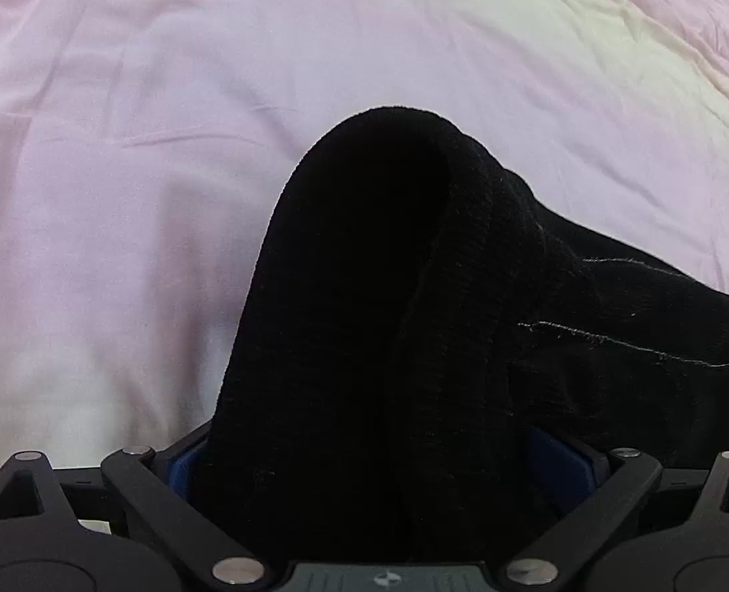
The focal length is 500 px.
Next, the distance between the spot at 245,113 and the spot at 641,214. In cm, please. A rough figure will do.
The distance from the spot at 245,113 to the spot at 641,214 is 28 centimetres.

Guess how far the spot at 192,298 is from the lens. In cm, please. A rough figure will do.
Relative to the camera, the spot at 192,298 sits at a depth of 16 centimetres.

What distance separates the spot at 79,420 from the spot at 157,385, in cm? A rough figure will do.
As the crow flies, the spot at 79,420 to the spot at 157,385 is 3 centimetres.

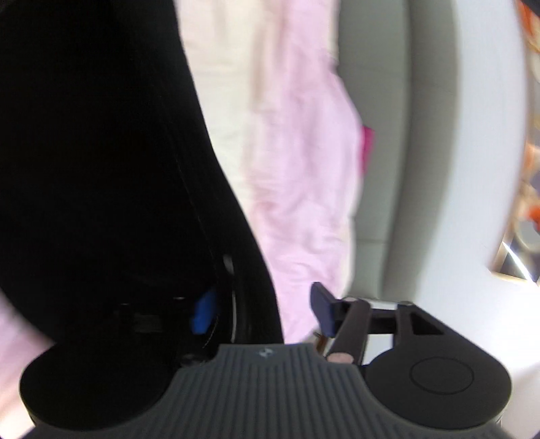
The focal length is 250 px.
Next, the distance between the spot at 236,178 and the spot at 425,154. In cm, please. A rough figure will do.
The distance from the spot at 236,178 to the spot at 425,154 is 93 centimetres.

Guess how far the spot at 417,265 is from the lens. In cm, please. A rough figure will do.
Relative to the camera, the spot at 417,265 sits at a depth of 107 centimetres.

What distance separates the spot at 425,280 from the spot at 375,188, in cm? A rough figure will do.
As the crow flies, the spot at 425,280 to the spot at 375,188 is 61 centimetres.

